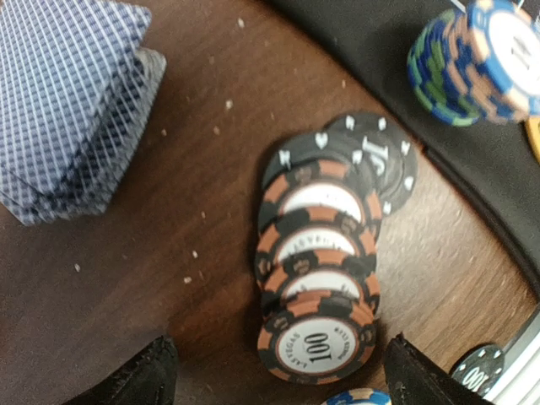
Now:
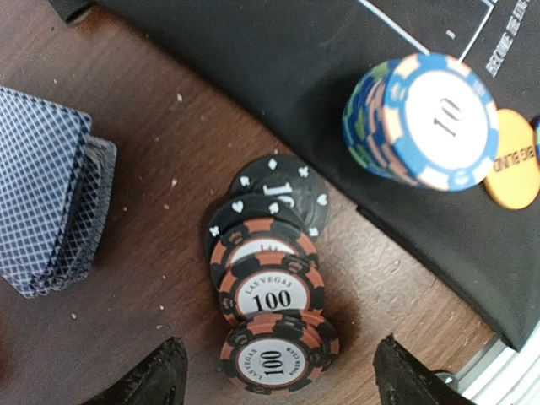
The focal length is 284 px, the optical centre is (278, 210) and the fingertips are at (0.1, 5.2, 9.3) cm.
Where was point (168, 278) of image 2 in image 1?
[208, 215]
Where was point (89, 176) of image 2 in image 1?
[131, 84]
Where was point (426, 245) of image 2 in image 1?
[488, 192]
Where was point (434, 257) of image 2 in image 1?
[495, 206]
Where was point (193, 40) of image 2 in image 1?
out of view
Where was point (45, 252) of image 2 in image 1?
[61, 164]
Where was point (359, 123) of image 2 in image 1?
[434, 55]
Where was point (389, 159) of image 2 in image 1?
[472, 82]
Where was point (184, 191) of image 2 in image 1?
[240, 113]
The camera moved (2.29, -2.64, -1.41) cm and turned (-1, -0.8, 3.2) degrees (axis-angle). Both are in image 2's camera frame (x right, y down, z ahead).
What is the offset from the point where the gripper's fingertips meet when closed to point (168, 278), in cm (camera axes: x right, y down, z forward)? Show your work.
Same point in image 1: (208, 215)
Lens distortion: small
Corrected for the turn = (208, 215) rotated by (1, 0.8, -3.2) degrees = (212, 214)
Parallax in y = 214 - 278 = -64 px
Pixels from centre = 214 - 210 = 4 px
Depth = (focal length * move down - pixels from centre * move ahead) / parallax = (284 * (-2.64) - 4 * (-1.41)) / (-64) = (-749.76 - (-5.64)) / (-64) = -744.12 / (-64) = 11.6 cm
Right of the camera ~ -4.8 cm
Down from the camera ~ 3.0 cm
From the fingertips = (right, down, depth) - fingertips = (-4.8, 3.0, 11.6) - (0.1, 5.2, 9.3) = (-4.9, -2.2, 2.3) cm
Between the fingers? no
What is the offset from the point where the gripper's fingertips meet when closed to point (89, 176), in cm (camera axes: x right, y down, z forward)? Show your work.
Same point in image 1: (131, 84)
Lens distortion: too large to triangulate
Estimated depth ~ 9.1 cm
Right of the camera ~ -7.2 cm
Down from the camera ~ -1.3 cm
From the fingertips = (right, down, depth) - fingertips = (-7.2, -1.3, 9.1) - (0.1, 5.2, 9.3) = (-7.3, -6.5, -0.2) cm
Between the fingers? no
